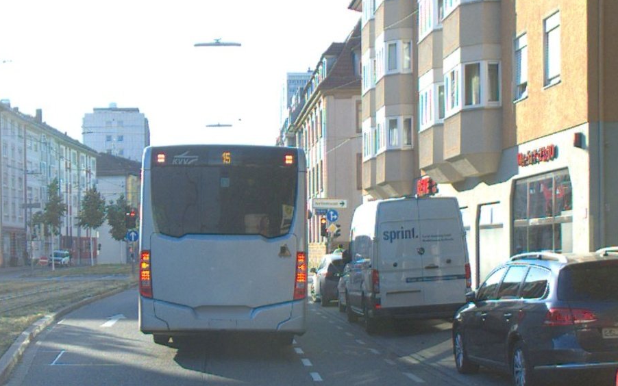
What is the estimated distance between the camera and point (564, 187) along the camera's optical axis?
95.1 ft

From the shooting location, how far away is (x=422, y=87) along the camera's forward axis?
119 feet

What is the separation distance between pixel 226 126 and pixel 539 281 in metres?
52.8

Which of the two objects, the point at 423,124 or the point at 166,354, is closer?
the point at 166,354

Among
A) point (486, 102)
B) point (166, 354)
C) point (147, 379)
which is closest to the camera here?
point (147, 379)

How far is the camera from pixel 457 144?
103ft

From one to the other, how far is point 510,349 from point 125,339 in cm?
955

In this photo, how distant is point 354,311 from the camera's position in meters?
25.5

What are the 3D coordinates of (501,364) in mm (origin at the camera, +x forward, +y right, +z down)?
(12986, 2224, 1905)

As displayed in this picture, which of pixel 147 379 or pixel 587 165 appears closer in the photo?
pixel 147 379

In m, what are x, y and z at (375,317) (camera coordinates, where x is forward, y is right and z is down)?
(21.86, 1.29, 2.34)

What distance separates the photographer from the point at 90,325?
78.3 ft

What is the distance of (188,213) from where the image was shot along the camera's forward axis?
16.1m

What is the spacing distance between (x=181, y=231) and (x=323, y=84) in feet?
188

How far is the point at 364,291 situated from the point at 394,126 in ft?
73.1

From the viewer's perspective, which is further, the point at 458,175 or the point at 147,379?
the point at 458,175

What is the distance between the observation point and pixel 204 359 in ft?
53.6

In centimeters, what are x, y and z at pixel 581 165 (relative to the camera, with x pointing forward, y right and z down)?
(2449, 585, -53)

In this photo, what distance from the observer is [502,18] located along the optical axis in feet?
101

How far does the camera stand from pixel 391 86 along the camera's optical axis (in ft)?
142

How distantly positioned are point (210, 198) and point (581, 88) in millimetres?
11299

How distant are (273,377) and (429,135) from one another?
852 inches

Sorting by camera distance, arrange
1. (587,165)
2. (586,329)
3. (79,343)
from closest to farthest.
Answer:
(586,329)
(79,343)
(587,165)
